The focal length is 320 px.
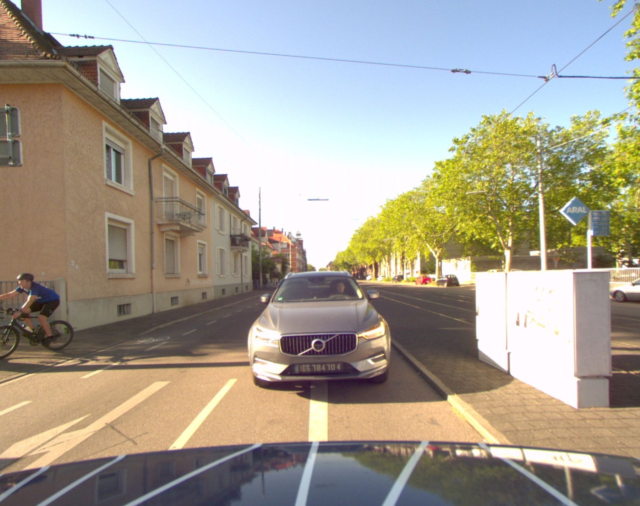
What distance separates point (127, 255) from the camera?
489 inches

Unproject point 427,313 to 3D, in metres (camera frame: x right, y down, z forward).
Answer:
(4.11, 2.36, 12.35)

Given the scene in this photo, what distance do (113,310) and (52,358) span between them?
4.35 meters

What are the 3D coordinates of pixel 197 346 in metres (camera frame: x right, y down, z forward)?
(-3.20, 2.43, 8.18)

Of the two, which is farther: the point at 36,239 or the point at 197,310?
the point at 197,310

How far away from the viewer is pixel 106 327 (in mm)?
10674

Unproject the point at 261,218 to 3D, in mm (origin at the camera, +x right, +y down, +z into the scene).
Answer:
(-7060, -4044, 39178)

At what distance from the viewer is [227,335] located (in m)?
9.54

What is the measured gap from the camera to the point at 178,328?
445 inches

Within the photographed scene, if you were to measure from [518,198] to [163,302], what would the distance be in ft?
103

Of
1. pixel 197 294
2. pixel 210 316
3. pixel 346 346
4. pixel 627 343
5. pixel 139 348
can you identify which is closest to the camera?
pixel 346 346

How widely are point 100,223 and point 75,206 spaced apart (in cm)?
113

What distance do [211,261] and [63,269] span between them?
1258cm

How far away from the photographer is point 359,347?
3782 millimetres

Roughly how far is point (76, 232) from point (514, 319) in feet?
37.5

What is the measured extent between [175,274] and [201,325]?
20.0 feet

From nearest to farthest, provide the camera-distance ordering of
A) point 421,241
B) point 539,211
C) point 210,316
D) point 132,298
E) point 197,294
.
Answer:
point 132,298
point 210,316
point 197,294
point 539,211
point 421,241

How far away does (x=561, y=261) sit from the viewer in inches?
1657

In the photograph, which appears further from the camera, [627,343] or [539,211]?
[539,211]

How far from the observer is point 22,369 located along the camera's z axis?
6.04 metres

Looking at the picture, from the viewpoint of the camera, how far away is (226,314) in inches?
600

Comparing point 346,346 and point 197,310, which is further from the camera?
point 197,310

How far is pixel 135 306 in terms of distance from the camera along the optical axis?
491 inches
